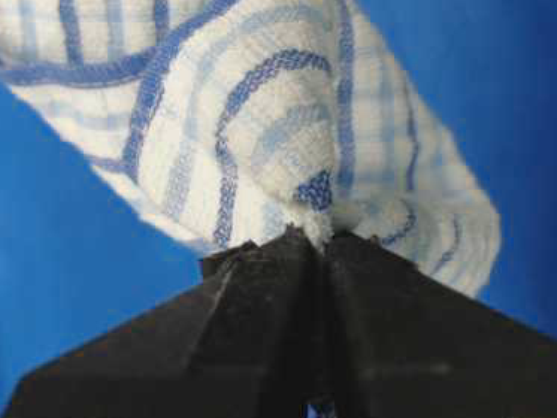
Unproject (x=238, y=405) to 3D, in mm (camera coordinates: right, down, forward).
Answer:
(-3, 17, 82)

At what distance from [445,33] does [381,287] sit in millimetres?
539

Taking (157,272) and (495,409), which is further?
(157,272)

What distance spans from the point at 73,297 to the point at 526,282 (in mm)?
263

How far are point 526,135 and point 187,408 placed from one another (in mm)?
547

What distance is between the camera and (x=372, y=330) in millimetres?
100

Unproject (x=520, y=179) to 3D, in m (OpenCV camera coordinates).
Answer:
(0.148, -0.018, 0.588)

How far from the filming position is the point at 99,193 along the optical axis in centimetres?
58.6

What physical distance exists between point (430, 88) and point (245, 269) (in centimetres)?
50.6

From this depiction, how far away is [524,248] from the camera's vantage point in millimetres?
571

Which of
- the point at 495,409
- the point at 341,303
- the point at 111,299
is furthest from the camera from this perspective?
the point at 111,299

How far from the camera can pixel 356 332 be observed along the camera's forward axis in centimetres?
10.3

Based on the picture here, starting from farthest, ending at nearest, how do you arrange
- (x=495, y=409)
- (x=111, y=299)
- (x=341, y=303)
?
(x=111, y=299) > (x=341, y=303) > (x=495, y=409)

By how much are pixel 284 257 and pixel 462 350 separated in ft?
0.142

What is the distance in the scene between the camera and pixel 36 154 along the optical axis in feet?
1.952

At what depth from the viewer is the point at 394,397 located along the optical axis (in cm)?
8.3

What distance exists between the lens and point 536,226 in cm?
57.6

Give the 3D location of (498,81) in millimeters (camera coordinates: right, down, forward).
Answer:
(140, -82, 616)

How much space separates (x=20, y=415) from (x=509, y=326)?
4.9cm

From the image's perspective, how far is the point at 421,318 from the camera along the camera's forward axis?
0.336 ft

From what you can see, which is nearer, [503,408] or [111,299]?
[503,408]

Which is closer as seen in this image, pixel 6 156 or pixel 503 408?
pixel 503 408

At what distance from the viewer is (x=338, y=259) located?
0.131m
